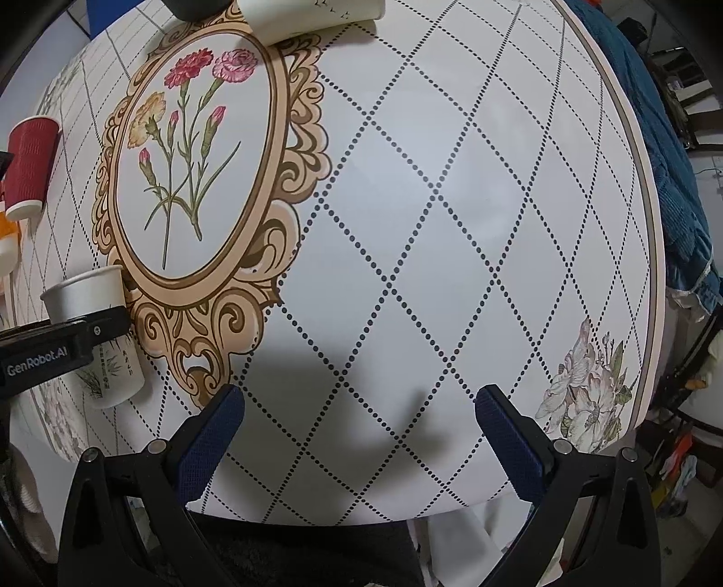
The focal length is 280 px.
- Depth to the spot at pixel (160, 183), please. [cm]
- 15.4 cm
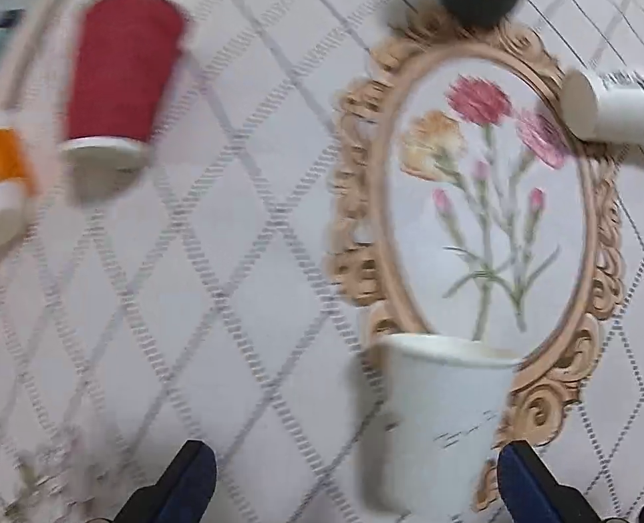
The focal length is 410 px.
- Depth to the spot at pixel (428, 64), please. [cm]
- 29.3 cm
